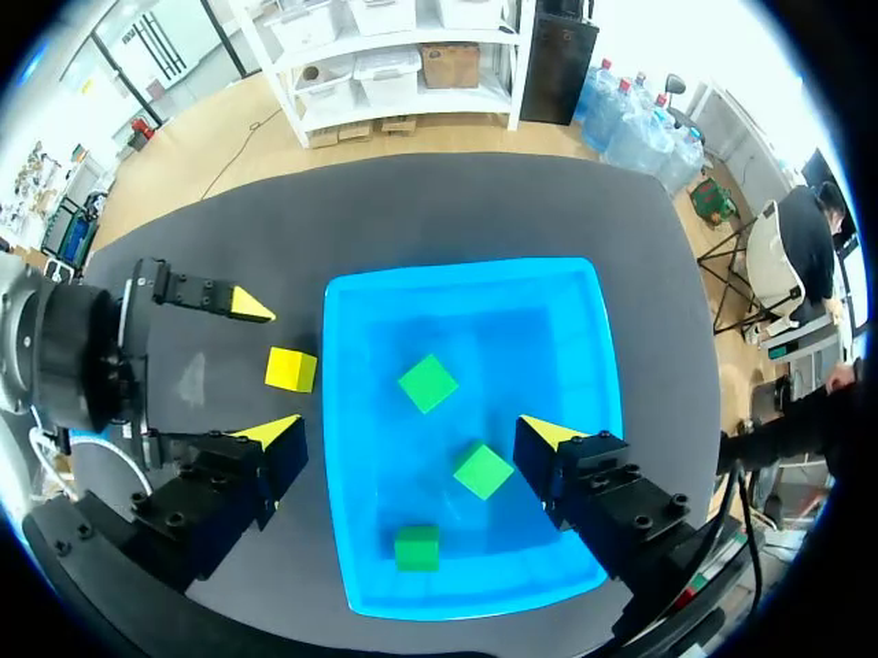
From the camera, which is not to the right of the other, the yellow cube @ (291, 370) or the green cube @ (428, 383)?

The yellow cube.

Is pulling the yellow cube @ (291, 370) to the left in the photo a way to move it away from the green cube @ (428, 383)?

Yes.

